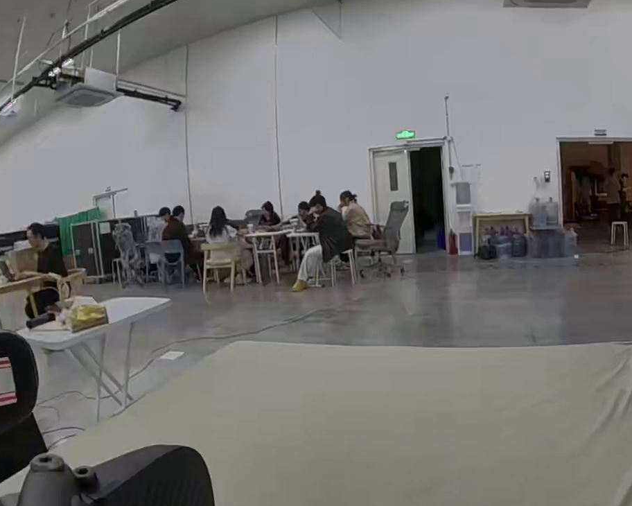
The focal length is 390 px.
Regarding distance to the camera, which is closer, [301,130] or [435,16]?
[435,16]

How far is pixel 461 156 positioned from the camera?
21.826 feet

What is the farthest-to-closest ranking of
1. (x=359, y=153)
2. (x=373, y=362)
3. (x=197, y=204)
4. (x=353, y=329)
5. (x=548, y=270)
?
1. (x=197, y=204)
2. (x=359, y=153)
3. (x=548, y=270)
4. (x=353, y=329)
5. (x=373, y=362)

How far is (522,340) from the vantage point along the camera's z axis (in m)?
2.614

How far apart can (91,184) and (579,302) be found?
12.249 m

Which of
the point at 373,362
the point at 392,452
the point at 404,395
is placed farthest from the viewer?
the point at 373,362

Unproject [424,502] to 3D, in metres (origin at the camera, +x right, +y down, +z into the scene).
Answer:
(0.183, 0.493, 0.657)

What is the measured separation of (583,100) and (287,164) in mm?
5929

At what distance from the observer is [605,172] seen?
20.009 feet

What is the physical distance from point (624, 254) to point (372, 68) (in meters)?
5.822

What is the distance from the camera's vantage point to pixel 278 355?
1616 mm

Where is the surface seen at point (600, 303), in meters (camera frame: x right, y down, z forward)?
(2.698, 0.506, 3.068)

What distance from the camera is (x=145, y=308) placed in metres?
1.604

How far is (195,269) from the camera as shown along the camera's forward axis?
642.5 centimetres

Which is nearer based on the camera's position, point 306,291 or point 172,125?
point 306,291

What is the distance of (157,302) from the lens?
170.5 cm

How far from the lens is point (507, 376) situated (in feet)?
3.623

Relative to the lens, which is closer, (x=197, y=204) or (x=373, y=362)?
(x=373, y=362)

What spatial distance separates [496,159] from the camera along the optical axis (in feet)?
20.995

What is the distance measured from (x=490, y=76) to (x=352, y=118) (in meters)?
2.762

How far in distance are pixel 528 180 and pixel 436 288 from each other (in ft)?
10.656

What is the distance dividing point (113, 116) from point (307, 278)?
8547 mm

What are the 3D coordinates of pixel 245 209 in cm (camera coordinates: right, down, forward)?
(-155.2, -92.4, 858.7)
